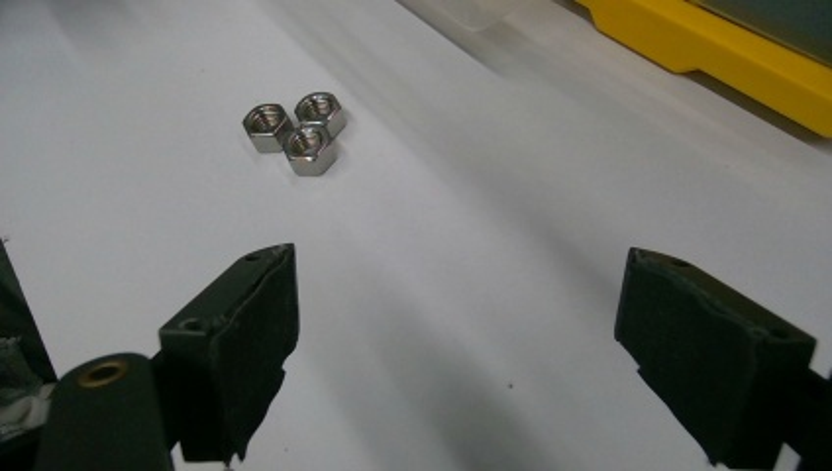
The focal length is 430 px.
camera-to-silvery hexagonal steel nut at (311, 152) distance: 198 mm.
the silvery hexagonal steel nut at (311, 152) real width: 21 mm.
